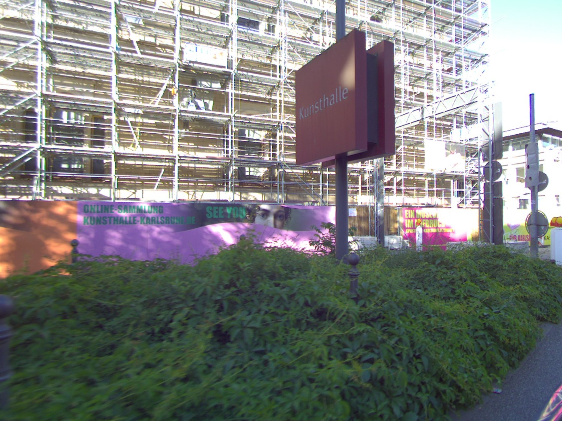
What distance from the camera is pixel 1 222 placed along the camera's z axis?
30.1 feet

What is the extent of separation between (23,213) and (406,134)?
18489 mm

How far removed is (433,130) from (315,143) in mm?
22858

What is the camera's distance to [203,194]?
1844cm

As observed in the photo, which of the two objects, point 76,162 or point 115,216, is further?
point 76,162

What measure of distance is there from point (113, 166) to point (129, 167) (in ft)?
6.86

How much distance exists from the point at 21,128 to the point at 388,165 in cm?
2005

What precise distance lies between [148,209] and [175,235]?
1094mm

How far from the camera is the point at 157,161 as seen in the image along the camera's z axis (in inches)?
685

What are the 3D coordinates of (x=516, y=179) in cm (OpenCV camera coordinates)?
(2723, -351, 3909)

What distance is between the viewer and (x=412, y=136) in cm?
2089

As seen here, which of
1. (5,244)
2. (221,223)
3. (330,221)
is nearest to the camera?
(5,244)

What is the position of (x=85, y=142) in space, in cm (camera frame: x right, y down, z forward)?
(-903, -306, 1653)

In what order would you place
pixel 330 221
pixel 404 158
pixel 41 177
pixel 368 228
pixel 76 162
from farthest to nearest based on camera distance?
pixel 404 158 > pixel 76 162 > pixel 41 177 > pixel 368 228 > pixel 330 221

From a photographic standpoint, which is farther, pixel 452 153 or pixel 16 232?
pixel 452 153

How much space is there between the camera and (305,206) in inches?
806

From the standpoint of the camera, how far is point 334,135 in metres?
4.42

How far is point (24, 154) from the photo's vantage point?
15.6 metres

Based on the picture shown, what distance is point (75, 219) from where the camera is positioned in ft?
32.4

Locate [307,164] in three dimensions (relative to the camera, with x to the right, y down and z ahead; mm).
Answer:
(414, -680, 5265)

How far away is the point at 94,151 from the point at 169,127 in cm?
408

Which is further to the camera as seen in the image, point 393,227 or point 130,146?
point 130,146

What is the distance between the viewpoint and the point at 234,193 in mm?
18900
